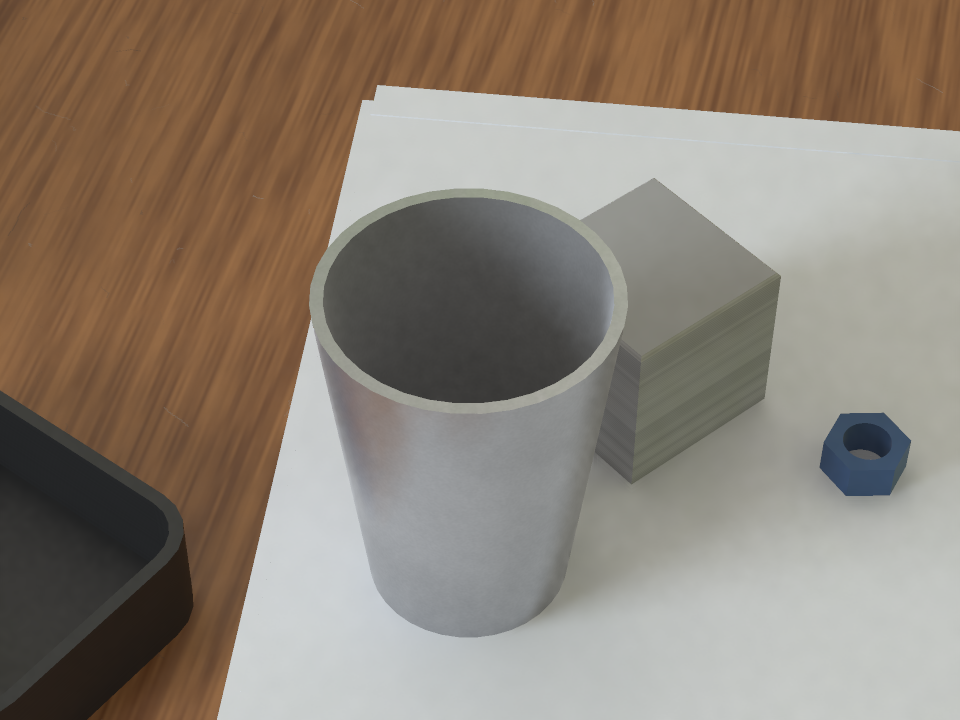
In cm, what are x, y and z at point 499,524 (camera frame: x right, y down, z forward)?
(0.4, 3.7, 52.6)

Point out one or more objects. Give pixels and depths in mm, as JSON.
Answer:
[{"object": "cube", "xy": [680, 329], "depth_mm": 570}]

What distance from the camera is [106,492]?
1070 mm

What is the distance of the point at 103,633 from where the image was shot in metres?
1.01

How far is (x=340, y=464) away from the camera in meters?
0.60

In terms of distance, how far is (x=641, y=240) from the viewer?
0.59m

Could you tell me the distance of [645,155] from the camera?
0.68 metres

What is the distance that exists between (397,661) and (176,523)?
0.49m

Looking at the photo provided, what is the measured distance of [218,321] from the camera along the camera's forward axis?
1.20 m

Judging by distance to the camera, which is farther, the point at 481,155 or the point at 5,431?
the point at 5,431

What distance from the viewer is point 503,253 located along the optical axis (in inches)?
21.47

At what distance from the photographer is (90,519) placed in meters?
1.10

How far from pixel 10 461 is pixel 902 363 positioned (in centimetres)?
59.5

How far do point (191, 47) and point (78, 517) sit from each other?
0.35 meters

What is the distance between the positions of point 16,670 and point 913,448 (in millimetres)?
551

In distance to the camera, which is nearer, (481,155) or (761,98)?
(481,155)

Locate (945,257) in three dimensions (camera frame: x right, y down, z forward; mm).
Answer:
(129, -28, 655)

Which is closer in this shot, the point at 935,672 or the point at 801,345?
the point at 935,672
